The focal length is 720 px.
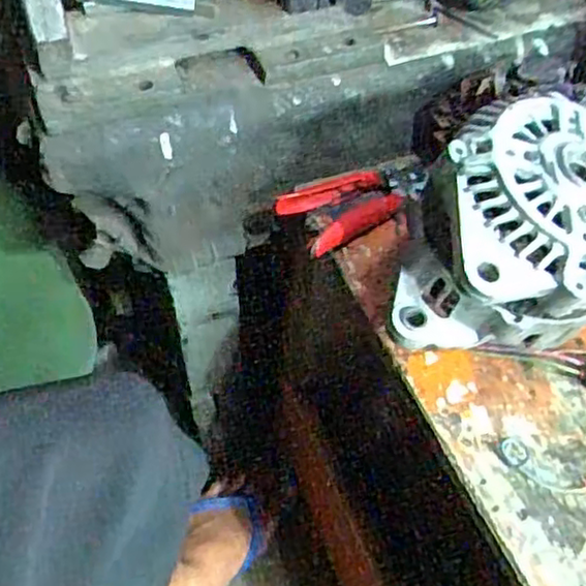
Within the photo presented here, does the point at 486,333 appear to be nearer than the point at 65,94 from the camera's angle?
Yes

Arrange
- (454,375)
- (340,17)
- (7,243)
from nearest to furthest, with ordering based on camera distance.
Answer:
(454,375) → (340,17) → (7,243)

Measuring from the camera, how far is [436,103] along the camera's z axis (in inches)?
21.60

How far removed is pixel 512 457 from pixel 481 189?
16.7cm

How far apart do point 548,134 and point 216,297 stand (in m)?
0.339

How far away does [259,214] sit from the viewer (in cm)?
57.6

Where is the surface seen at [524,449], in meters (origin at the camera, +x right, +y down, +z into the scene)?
(0.143, 0.096, 0.447)

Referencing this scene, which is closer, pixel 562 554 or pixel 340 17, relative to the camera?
pixel 562 554

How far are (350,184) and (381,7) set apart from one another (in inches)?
6.09

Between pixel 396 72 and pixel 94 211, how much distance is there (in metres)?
0.257

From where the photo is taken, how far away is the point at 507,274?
1.245ft

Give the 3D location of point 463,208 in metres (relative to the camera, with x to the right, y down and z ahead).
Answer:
(0.093, -0.046, 0.392)

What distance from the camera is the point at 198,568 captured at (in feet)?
2.491

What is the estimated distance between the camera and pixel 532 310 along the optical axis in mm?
415

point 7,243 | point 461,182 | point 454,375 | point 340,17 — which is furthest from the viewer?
point 7,243

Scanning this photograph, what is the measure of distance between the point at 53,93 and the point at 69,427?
23.5 cm

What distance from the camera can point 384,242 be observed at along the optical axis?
544mm

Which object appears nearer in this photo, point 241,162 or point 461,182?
point 461,182

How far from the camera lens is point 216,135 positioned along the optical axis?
0.516m

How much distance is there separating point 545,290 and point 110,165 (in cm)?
29.9

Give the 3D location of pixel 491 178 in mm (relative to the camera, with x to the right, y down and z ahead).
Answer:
(108, -63, 392)

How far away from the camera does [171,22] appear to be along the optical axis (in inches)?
19.80

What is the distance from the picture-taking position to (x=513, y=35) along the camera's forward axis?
1.907ft
